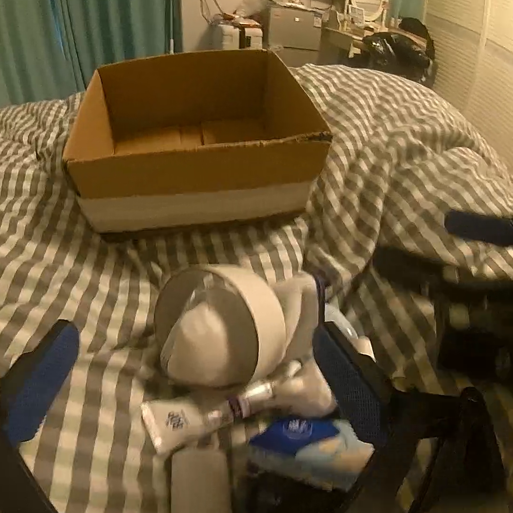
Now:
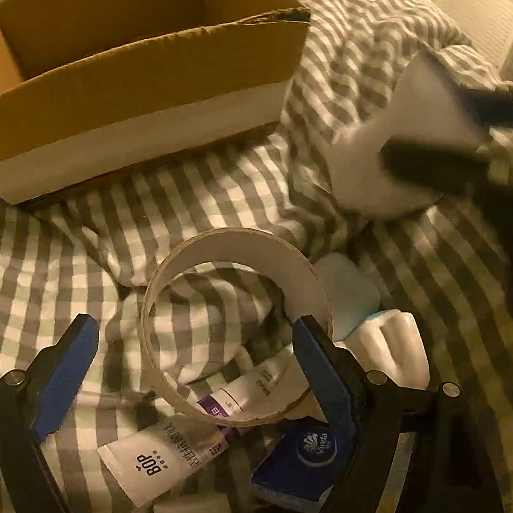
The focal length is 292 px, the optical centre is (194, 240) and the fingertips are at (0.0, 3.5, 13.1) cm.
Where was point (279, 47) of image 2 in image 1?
[309, 158]
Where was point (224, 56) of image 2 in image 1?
[272, 162]
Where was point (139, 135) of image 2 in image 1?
[206, 204]
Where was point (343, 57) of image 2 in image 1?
[359, 159]
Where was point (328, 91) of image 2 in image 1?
[342, 187]
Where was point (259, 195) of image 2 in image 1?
[280, 260]
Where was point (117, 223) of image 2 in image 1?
[176, 264]
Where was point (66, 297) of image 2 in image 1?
[133, 306]
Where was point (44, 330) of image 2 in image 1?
[113, 324]
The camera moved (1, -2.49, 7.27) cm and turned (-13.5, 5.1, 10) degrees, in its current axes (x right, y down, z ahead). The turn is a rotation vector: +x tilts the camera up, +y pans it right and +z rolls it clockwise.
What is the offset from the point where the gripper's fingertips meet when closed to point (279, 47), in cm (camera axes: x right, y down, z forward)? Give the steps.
In image 1: (309, 158)
Lens distortion: too large to triangulate
Depth ≈ 12.7 cm
Right of the camera ≈ 4.6 cm
Down from the camera ≈ -10.4 cm
Offset = (right, down, depth) - fingertips = (4.6, -10.4, 12.7) - (0.0, 3.5, 13.1) = (4.6, -13.9, -0.4) cm
Would closing now pinch that exact spot? no
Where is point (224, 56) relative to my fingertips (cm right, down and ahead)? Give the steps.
In image 1: (272, 162)
Lens distortion: too large to triangulate
Depth ≈ 12.4 cm
Right of the camera ≈ 1.5 cm
Down from the camera ≈ -9.2 cm
Offset = (right, down, depth) - fingertips = (1.5, -9.2, 12.4) - (0.0, 3.5, 13.1) = (1.5, -12.7, -0.7) cm
Would closing now pinch that exact spot? no
